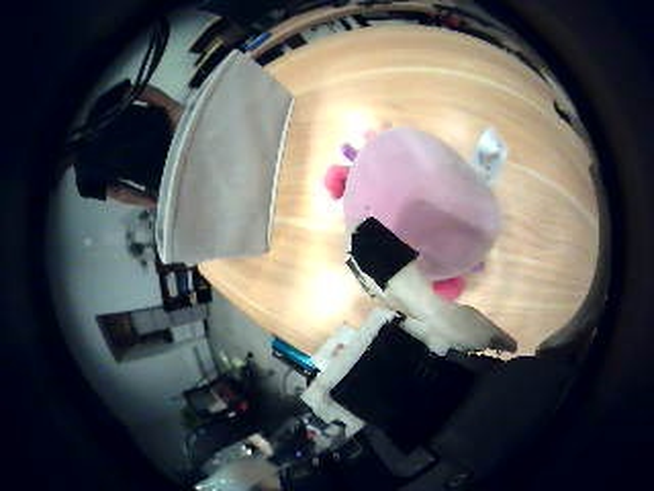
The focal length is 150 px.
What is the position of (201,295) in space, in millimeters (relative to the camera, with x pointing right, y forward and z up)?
(-1950, 1975, -867)

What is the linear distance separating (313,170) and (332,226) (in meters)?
0.087

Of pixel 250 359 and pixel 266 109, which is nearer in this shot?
pixel 266 109

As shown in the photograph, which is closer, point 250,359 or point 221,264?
point 221,264

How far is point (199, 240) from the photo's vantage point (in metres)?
0.152

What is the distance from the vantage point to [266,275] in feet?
0.860

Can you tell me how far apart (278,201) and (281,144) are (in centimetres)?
10.4

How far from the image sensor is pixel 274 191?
0.800 ft

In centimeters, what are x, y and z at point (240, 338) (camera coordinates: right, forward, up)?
(-110.7, 168.1, -129.4)

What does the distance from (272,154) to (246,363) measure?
2.349m

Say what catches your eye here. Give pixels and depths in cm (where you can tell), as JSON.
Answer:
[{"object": "floor", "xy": [234, 330], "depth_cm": 174.6}, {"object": "pink plush toy", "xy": [419, 189]}, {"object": "round wooden table", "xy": [409, 82]}, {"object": "grey flat-sided container", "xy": [221, 154], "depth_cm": 15.5}]

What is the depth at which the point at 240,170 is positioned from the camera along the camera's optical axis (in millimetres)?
183

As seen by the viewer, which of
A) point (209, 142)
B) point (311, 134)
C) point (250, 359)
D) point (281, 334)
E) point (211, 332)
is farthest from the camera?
point (211, 332)

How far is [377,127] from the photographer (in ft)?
0.540

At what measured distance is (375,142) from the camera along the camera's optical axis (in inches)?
3.56

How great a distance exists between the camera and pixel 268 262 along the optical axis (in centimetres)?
25.9

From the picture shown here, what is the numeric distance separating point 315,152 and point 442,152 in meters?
0.179

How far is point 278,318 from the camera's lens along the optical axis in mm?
250
